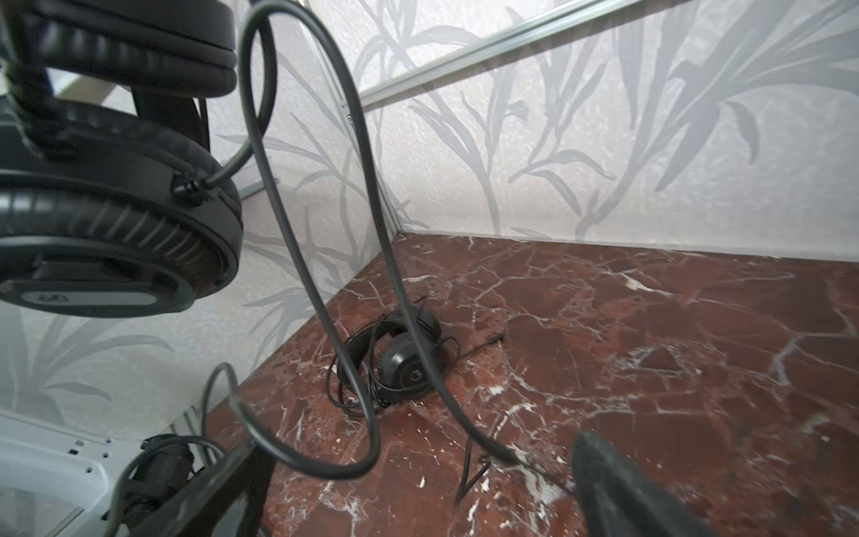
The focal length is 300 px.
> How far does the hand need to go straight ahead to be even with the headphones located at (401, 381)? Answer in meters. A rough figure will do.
0.28 m.
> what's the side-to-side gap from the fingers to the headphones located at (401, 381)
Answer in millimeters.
Left: 22 mm.
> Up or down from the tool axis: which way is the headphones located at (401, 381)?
Down.
